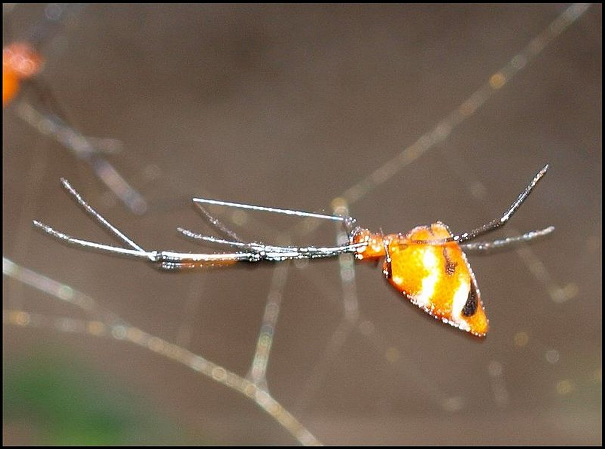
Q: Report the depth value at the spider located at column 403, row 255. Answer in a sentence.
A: The spider located at column 403, row 255 sits about 5.2 cm away.
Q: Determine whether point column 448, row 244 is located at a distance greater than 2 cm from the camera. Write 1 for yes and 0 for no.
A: 1
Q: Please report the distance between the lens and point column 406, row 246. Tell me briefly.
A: Somewhere near 5.2 cm.
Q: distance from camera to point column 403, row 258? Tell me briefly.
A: Maybe 5.2 cm.
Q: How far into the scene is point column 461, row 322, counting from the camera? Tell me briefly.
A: Estimated at 5.2 cm.
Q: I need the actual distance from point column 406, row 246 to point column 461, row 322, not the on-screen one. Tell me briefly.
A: Straight line: 0.4 cm.
